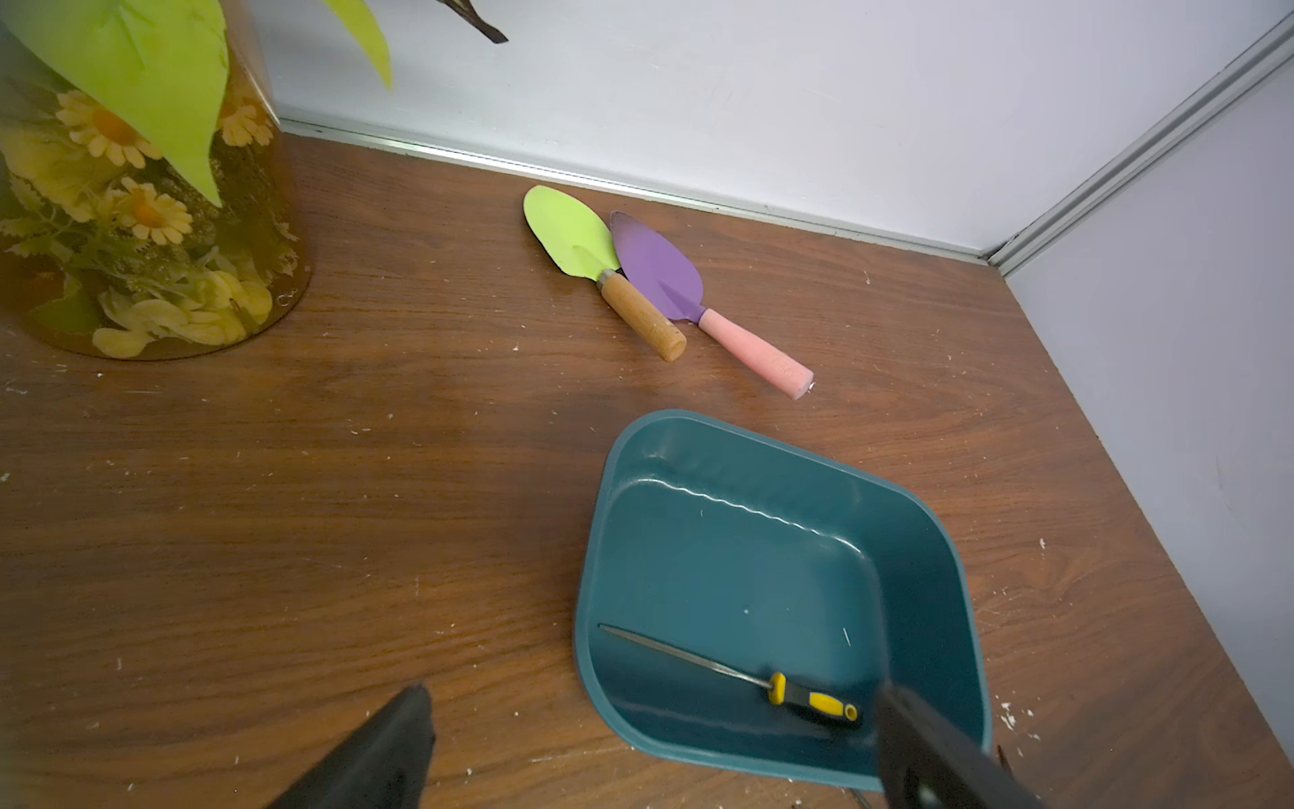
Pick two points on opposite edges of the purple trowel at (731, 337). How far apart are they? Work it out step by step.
Actual span ≈ 21.0 cm
Edges: (610, 226), (798, 398)
Span in the image = √((798 - 610)² + (398 - 226)²) = 255 px
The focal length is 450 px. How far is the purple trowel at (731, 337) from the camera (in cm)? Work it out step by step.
Depth = focal length × actual span / span in the image = 450 × 21.0 / 255 = 37.1 cm
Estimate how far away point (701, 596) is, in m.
0.293
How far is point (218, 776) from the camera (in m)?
0.189
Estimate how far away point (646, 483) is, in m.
0.310
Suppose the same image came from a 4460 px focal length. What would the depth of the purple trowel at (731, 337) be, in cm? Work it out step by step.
Depth = focal length × actual span / span in the image = 4460 × 21.0 / 255 = 367.3 cm
